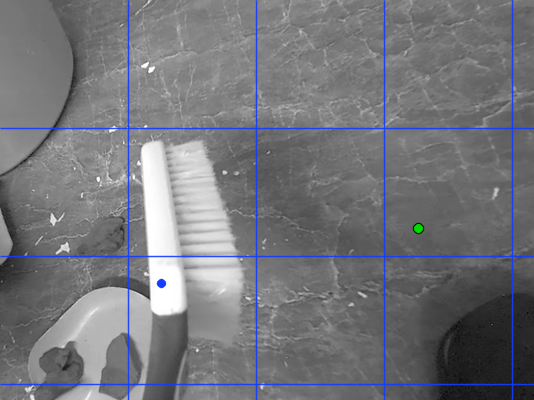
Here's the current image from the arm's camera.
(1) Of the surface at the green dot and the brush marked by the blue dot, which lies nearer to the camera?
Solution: brush marked by the blue dot
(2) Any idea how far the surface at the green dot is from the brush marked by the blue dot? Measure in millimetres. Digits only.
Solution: 170
